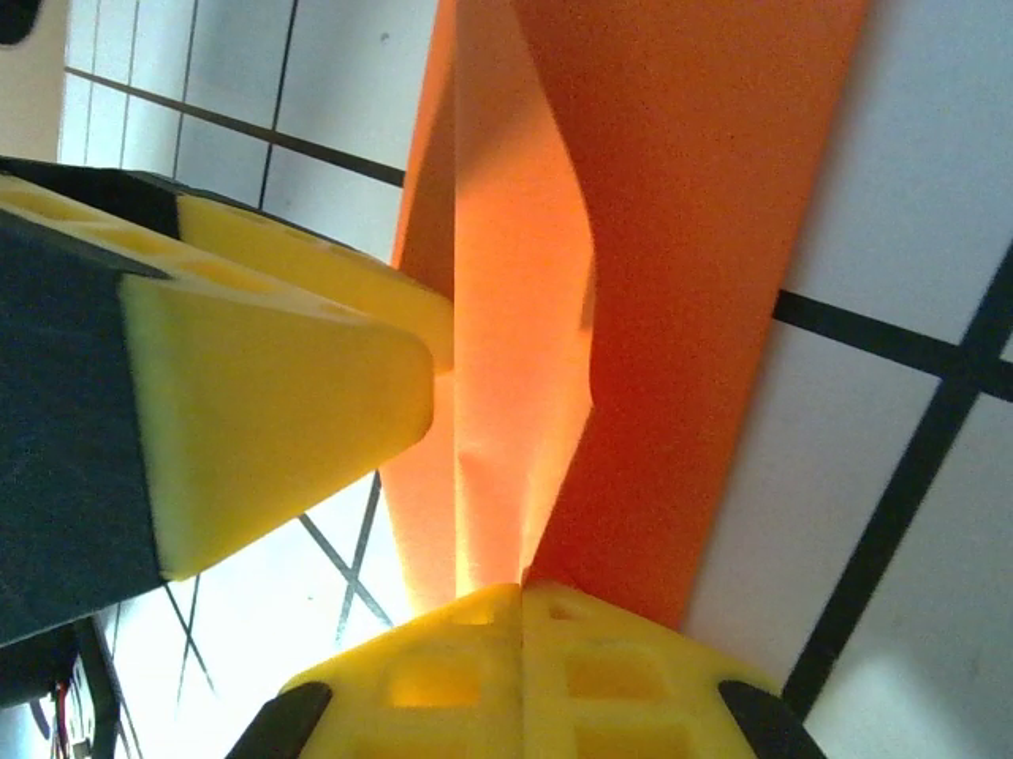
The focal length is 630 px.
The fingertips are 0.019 metres off the table.
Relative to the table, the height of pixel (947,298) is 0.000 metres.
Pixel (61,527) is 0.073 metres above the table.
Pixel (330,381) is 0.047 metres above the table.
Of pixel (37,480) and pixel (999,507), pixel (999,507) is lower.
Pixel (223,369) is 0.060 metres above the table.
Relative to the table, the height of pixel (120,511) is 0.068 metres.
